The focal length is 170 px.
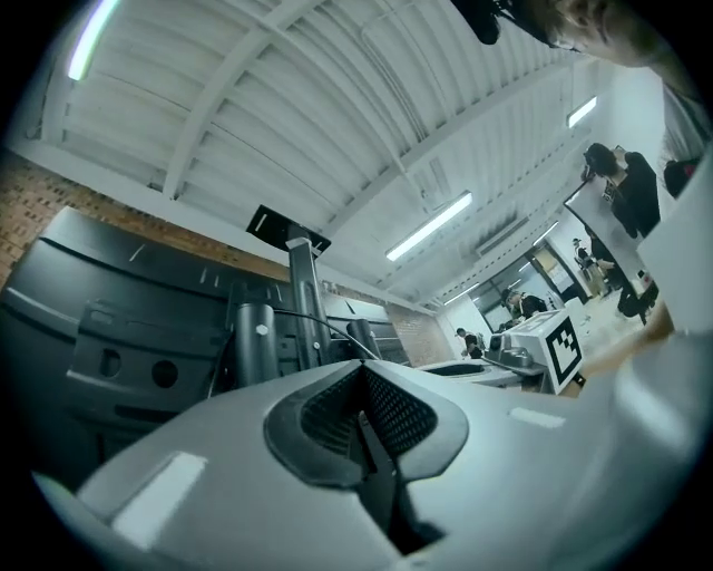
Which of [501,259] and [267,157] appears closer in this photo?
[267,157]

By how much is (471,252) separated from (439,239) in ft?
4.153

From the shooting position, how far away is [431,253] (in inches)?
105.27

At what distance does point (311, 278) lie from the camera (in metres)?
0.365

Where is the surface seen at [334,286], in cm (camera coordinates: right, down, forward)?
(-26.6, 5.8, 187.1)

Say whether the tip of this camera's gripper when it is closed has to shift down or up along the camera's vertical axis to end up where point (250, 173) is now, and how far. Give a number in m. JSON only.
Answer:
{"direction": "up", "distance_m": 0.884}

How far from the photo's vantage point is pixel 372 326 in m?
0.624

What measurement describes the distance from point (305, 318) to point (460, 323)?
533.2 centimetres

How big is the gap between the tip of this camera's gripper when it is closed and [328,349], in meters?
0.196

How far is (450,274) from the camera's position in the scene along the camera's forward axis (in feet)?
12.180

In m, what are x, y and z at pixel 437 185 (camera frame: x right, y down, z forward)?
(0.891, -1.078, 1.649)

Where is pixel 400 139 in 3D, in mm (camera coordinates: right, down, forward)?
(362, -1214, 1172)

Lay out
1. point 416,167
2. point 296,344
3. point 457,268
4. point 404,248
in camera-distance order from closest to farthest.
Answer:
point 296,344, point 416,167, point 404,248, point 457,268

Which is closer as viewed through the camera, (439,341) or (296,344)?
(296,344)

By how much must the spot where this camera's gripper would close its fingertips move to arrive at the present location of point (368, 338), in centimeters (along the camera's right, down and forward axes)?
(1.2, 6.3, 21.8)

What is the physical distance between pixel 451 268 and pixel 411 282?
104.4cm

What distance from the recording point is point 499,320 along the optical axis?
12.971 feet

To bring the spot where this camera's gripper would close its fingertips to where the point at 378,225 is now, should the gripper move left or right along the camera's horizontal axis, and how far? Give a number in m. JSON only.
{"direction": "right", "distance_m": 0.225}

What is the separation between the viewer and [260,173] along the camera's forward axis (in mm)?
1067

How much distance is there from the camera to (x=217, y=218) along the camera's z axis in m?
1.178

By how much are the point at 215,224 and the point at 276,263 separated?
62.3 centimetres

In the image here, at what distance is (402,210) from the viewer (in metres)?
1.814

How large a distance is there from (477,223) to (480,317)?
3.207m

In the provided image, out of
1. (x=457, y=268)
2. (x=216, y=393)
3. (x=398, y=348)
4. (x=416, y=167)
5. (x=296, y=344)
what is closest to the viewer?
(x=216, y=393)

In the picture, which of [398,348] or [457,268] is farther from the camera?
[457,268]

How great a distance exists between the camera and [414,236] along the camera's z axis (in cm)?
170.6

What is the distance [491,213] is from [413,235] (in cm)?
169.6
